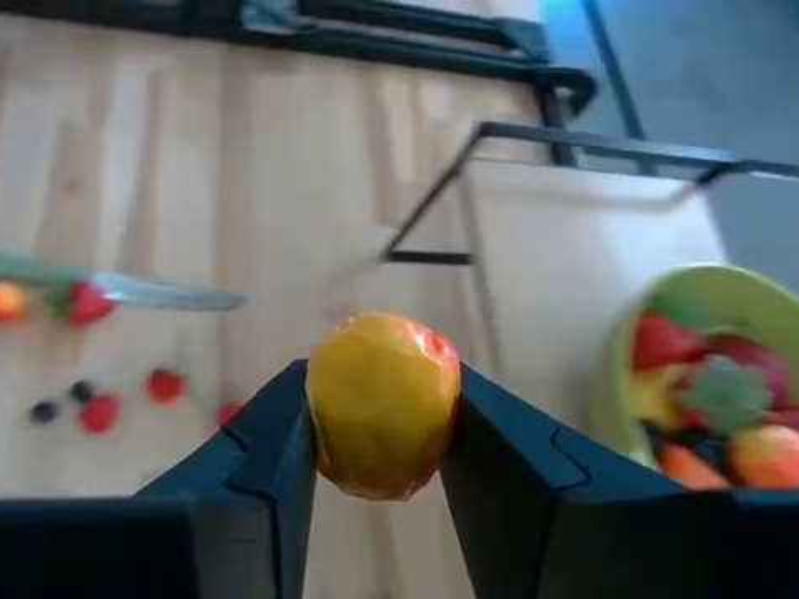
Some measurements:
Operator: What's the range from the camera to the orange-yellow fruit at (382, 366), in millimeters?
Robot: 88 mm.
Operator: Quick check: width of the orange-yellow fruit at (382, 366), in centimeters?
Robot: 2.4 cm.
